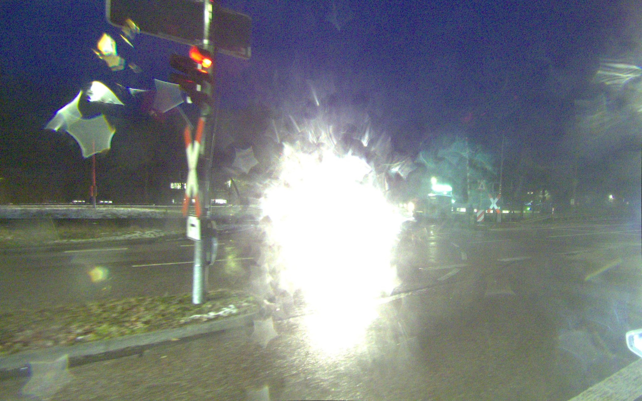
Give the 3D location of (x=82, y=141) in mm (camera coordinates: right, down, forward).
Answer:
(-37882, -9327, 51686)

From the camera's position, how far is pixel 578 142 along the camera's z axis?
35989 millimetres

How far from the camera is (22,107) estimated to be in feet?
125

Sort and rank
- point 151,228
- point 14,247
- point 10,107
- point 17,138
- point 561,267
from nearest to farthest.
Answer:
1. point 561,267
2. point 14,247
3. point 151,228
4. point 17,138
5. point 10,107

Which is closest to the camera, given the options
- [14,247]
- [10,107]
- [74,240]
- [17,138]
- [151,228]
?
[14,247]

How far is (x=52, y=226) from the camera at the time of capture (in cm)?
1247

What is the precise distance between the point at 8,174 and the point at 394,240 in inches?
1849

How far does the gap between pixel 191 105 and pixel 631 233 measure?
2107 centimetres

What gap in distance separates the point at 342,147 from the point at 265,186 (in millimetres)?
16883

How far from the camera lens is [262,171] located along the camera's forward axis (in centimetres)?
5342

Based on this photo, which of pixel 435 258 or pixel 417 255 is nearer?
pixel 435 258

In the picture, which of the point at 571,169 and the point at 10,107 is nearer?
the point at 571,169

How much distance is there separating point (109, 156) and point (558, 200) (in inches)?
2312

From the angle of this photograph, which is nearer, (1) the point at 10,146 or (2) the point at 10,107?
(1) the point at 10,146

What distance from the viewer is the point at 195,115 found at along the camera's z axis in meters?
4.16

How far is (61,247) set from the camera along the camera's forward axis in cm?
1005

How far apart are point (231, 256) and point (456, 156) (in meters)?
18.5

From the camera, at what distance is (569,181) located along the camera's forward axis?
36.4m

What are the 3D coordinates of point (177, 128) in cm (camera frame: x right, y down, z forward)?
(-197, -97, 445)

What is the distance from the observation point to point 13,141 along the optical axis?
3493 centimetres

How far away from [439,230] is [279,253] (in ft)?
35.4

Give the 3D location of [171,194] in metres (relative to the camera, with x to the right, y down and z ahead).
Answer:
(-1.98, -0.11, 4.29)

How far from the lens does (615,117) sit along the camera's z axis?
1714 centimetres
